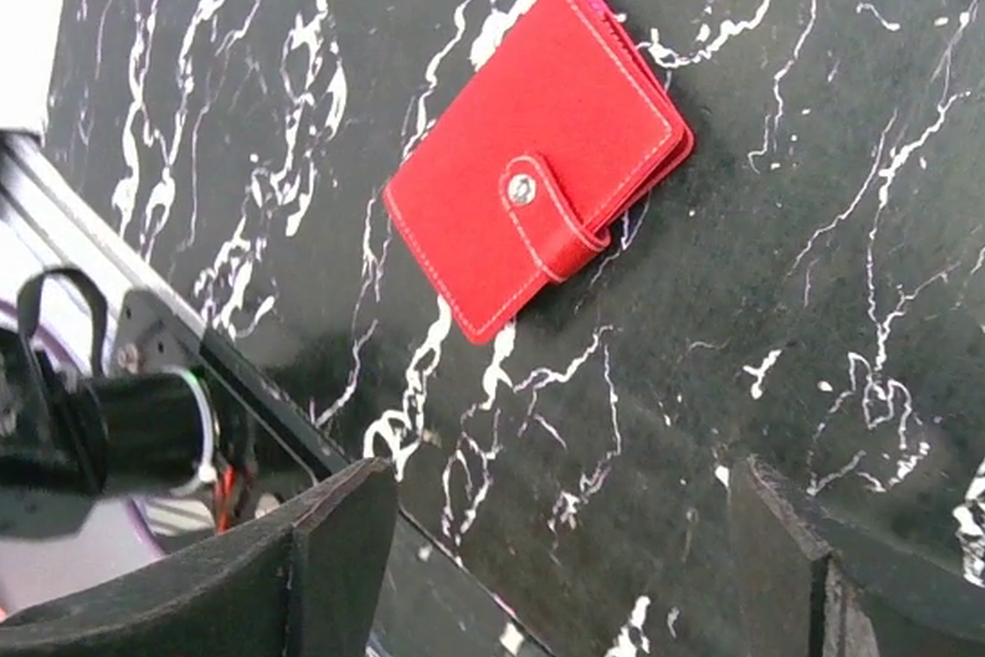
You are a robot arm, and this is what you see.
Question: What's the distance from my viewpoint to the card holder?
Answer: Somewhere near 24.3 centimeters.

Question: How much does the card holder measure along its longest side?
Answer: 10.5 centimeters or so.

